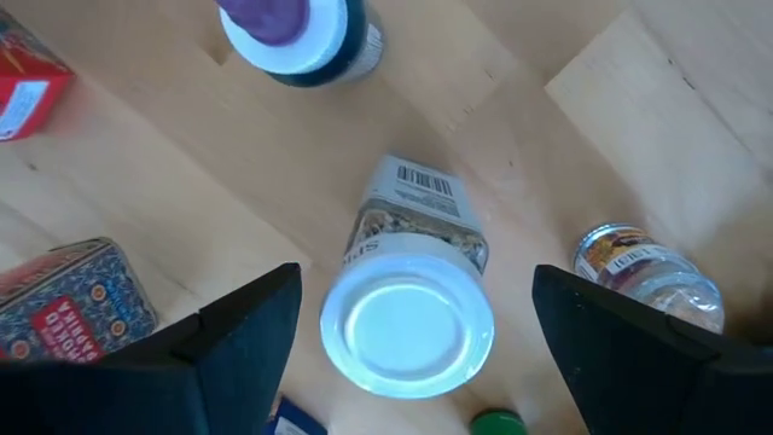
- Which lies at a shorter distance from the camera: the red cereal box near (36,76) or the white lid near (406,320)?
(A) the red cereal box
(B) the white lid
- (B) the white lid
- Quick check: width of the white lid near (406,320)?
(A) 4.3cm
(B) 20.1cm
(C) 43.5cm
(D) 9.3cm
- (A) 4.3cm
- If you measured straight from the red cereal box near (36,76) to the white lid near (406,320) with a ruler, what would you get?
(A) 19.1cm
(B) 13.2cm
- (A) 19.1cm
